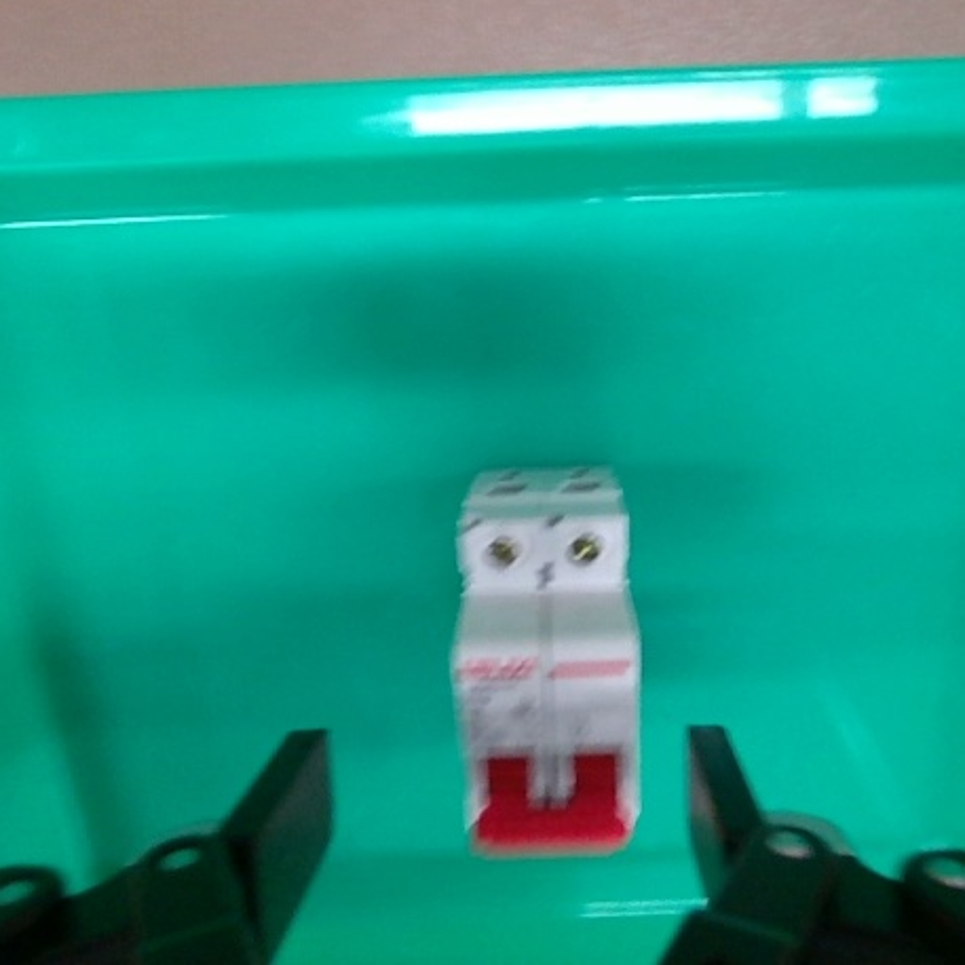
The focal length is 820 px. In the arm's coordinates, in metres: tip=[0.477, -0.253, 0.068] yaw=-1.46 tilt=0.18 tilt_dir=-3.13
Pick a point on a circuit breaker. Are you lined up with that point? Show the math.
Circuit breaker: at (550, 661)
Spot straight below the gripper: (506, 756)
Offset right in the picture ≈ 0.009 m
Offset up in the picture ≈ 0.021 m
Picture right, in the arm's axes = (cos(yaw), sin(yaw)) = (cos(-1.46), sin(-1.46)) = (0.111, -0.994)
Picture up, in the arm's axes = (-sin(yaw), cos(yaw)) = (0.994, 0.111)
Move = offset right × picture right + offset up × picture up = 0.009 × (0.111, -0.994) + 0.021 × (0.994, 0.111) = (0.022, -0.007) m
Target = tip + move = (0.477, -0.253) + (0.022, -0.007) = (0.499, -0.260) m
Length of the move = √(0.022² + (-0.007)²) = 0.023 m
Lined up (within 0.02 m)? 0.023 ≥ 0.02, so no
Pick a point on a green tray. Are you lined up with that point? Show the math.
Green tray: at (556, 102)
Spot straight below the gripper: (506, 756)
Offset right in the picture ≈ 0.012 m
Offset up in the picture ≈ 0.125 m
Picture right, in the arm's axes = (cos(yaw), sin(yaw)) = (cos(-1.46), sin(-1.46)) = (0.111, -0.994)
Picture up, in the arm's axes = (-sin(yaw), cos(yaw)) = (0.994, 0.111)
Move = offset right × picture right + offset up × picture up = 0.012 × (0.111, -0.994) + 0.125 × (0.994, 0.111) = (0.126, 0.002) m
Target = tip + move = (0.477, -0.253) + (0.126, 0.002) = (0.603, -0.251) m
Length of the move = √(0.126² + 0.002²) = 0.126 m
Lined up (within 0.02 m)? 0.126 ≥ 0.02, so no
